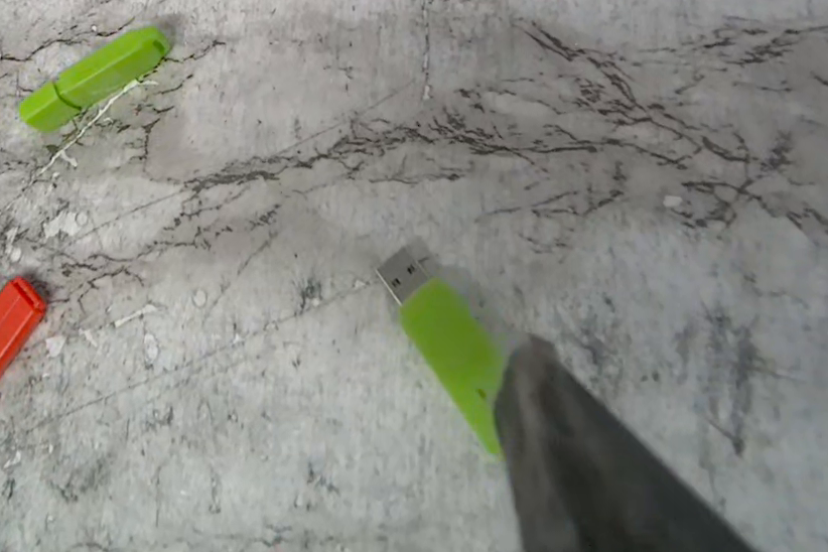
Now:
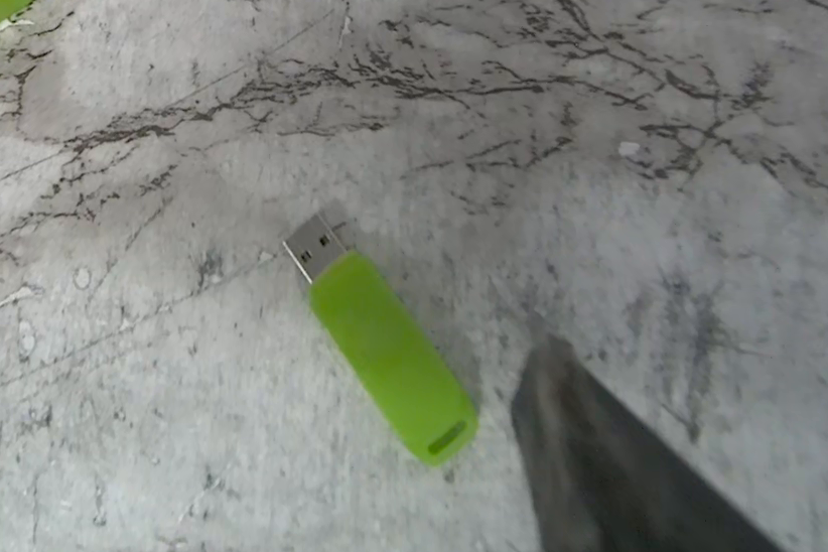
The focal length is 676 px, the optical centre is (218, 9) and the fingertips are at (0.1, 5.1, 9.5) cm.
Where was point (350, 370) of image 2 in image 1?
[435, 383]
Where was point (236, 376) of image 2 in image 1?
[334, 386]
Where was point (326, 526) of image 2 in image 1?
[415, 519]
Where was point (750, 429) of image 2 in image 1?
[789, 444]
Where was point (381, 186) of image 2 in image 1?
[458, 227]
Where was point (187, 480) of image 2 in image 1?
[292, 476]
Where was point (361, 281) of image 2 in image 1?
[442, 307]
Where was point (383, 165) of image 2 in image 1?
[460, 210]
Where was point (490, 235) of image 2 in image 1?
[554, 271]
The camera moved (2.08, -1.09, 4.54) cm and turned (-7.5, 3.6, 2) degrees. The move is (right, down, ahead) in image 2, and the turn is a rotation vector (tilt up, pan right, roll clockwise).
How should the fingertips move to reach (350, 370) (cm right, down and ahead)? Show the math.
In image 1: (435, 383)
Lens distortion: small
With the camera's turn undone = (435, 383) rotated by (7.5, -3.6, -2) degrees = (388, 263)
Parallax in y = 263 - 370 = -107 px
Pixels from centre = 263 - 9 = 254 px
Depth = (focal length * move down - pixels from centre * move ahead) / parallax = (676 * (-1.09) - 254 * 4.54) / (-107) = (-736.84 - 1153.16) / (-107) = -1890 / (-107) = 17.7 cm
Right of the camera: about 3.5 cm
Down from the camera: about 8.8 cm
From the fingertips = (right, down, depth) - fingertips = (3.5, 8.8, 17.7) - (0.1, 5.1, 9.5) = (3.4, 3.7, 8.2) cm
Is that point where the fingertips would close? no
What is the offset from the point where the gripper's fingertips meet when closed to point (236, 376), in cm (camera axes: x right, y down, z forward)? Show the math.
In image 1: (334, 386)
Lens distortion: small
With the camera's turn undone = (334, 386) rotated by (7.5, -3.6, -2) degrees = (296, 271)
Parallax in y = 271 - 376 = -105 px
Pixels from centre = 271 - 9 = 262 px
Depth = (focal length * move down - pixels from centre * move ahead) / parallax = (676 * (-1.09) - 262 * 4.54) / (-105) = (-736.84 - 1189.48) / (-105) = -1926.32 / (-105) = 18.3 cm
Right of the camera: about 0.5 cm
Down from the camera: about 9.2 cm
From the fingertips = (right, down, depth) - fingertips = (0.5, 9.2, 18.3) - (0.1, 5.1, 9.5) = (0.4, 4.1, 8.8) cm
Is that point where the fingertips would close? no
